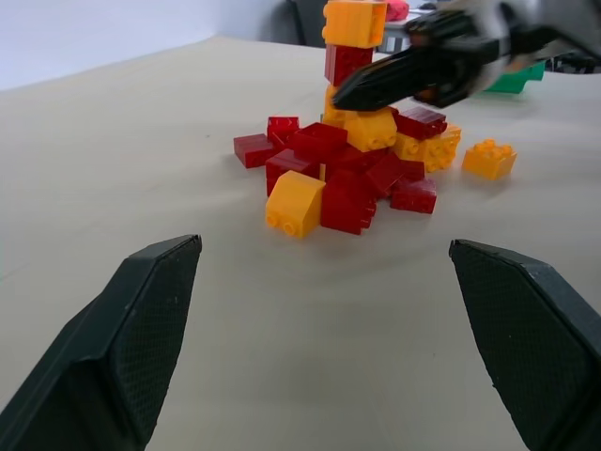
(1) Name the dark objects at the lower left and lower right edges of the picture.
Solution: Gripper jaws
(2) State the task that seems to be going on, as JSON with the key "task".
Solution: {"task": "handling or stacking toy bricks with robotic grippers"}
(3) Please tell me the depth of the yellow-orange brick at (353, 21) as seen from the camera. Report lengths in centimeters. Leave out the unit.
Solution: 28
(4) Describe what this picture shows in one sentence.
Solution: Red and yellow-orange toy bricks are piled on a pale tabletop, with a dark gripper's jaws in the foreground and another robotic gripper reaching in from the right.
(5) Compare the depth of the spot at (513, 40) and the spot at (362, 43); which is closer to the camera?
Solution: spot at (513, 40)
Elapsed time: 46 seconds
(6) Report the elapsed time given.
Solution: 46 seconds
